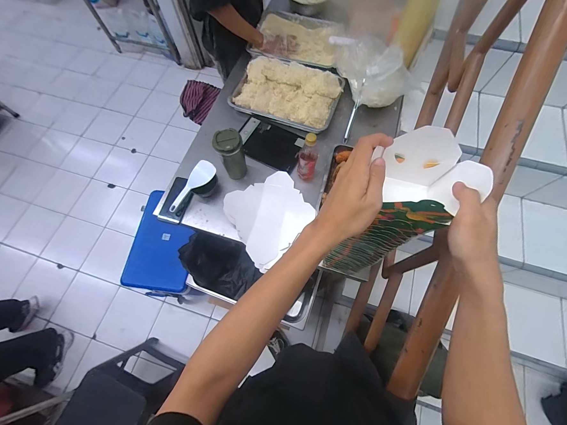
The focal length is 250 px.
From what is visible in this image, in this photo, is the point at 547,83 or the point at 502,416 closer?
the point at 502,416

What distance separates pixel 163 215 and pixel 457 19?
1063 mm

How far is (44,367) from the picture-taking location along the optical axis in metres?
1.193

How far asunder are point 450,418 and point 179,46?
247.1cm

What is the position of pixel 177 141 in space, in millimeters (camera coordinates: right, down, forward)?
(-815, -545, 1899)

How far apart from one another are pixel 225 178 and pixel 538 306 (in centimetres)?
142.2

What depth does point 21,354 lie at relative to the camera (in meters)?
1.130

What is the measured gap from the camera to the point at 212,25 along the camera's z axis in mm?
960

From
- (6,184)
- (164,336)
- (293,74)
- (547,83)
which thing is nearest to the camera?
(547,83)

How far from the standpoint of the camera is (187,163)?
0.875m

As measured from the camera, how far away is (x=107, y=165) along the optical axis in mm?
1805

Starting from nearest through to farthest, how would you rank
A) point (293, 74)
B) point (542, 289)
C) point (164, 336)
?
point (293, 74) → point (542, 289) → point (164, 336)

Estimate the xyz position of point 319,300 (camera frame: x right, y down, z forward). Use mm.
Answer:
(208, 518, 1455)

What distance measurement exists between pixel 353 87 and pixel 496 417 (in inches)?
35.24

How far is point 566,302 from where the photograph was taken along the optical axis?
101.4cm

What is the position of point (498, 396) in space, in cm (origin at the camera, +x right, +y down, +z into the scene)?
(24.5, 21.0, 28.2)

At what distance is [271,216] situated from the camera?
2.617 feet

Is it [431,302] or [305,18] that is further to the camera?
[305,18]

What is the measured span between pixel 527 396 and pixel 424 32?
1591 millimetres

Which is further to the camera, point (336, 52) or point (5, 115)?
point (5, 115)

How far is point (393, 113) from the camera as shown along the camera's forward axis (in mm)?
930

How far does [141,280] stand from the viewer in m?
1.220

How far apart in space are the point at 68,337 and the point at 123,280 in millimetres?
539
